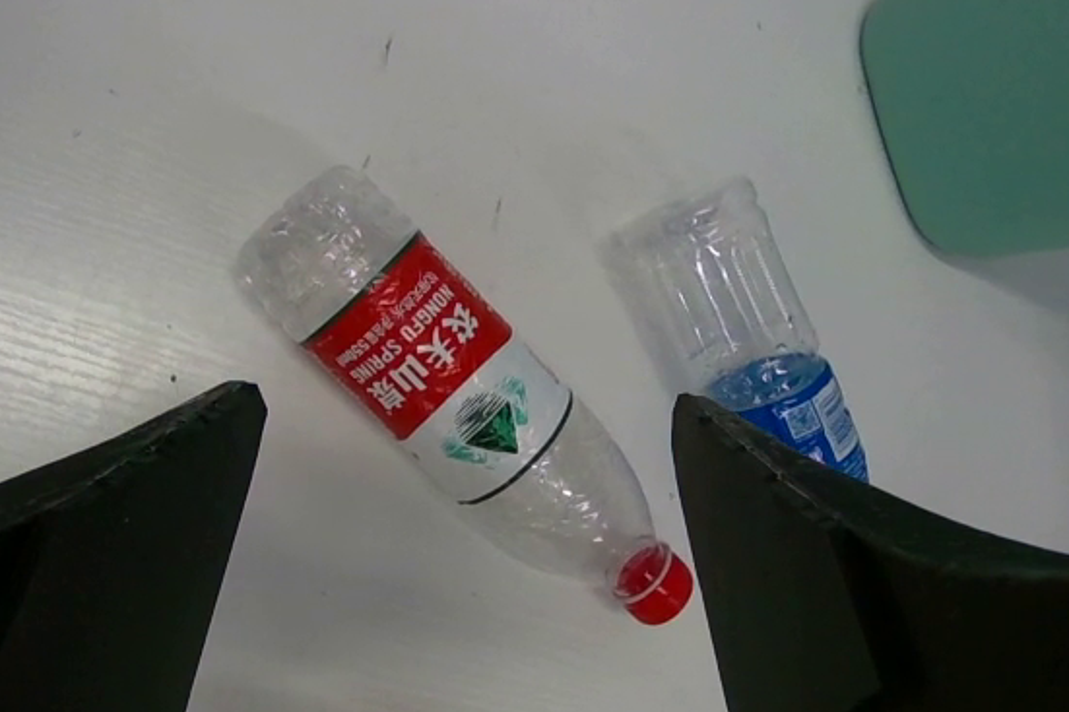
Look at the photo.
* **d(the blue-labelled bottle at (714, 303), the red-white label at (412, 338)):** 16 cm
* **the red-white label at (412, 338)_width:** 6 cm
